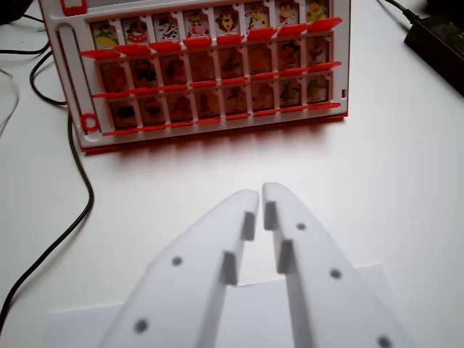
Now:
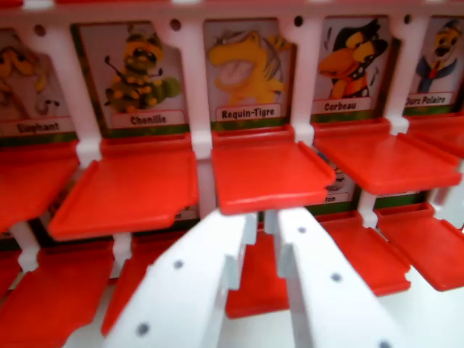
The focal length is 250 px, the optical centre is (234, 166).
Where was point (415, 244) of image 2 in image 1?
[317, 107]
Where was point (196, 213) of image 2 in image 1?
[244, 108]
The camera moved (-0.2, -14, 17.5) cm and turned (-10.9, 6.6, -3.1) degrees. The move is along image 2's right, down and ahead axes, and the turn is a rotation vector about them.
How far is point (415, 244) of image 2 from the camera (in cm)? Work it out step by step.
In image 1: (317, 107)
Lens distortion: small
With the camera's turn undone = (317, 107) rotated by (10.9, -6.6, 3.1) degrees = (295, 61)
Disparity in y = 61 - 244 = -183 px
Pixels from centre = 61 - 166 = -105 px
Depth = (focal length × move down - pixels from centre × move ahead) / disparity = (250 × (-14) - (-105) × 17.5) / (-183) = (-3500 - (-1837.5)) / (-183) = -1662.5 / (-183) = 9.1 cm
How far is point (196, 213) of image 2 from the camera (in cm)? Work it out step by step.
In image 1: (244, 108)
Lens distortion: small
With the camera's turn undone = (244, 108) rotated by (10.9, -6.6, 3.1) degrees = (219, 55)
Disparity in y = 55 - 213 = -158 px
Pixels from centre = 55 - 166 = -111 px
Depth = (focal length × move down - pixels from centre × move ahead) / disparity = (250 × (-14) - (-111) × 17.5) / (-158) = (-3500 - (-1942.5)) / (-158) = -1557.5 / (-158) = 9.9 cm
